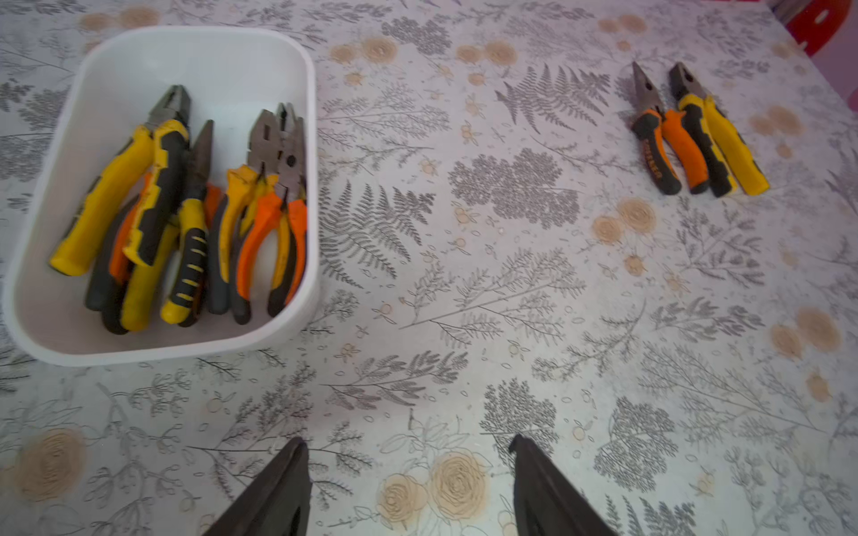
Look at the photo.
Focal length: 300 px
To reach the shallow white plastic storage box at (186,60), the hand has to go left.
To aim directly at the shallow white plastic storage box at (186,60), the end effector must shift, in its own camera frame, up.
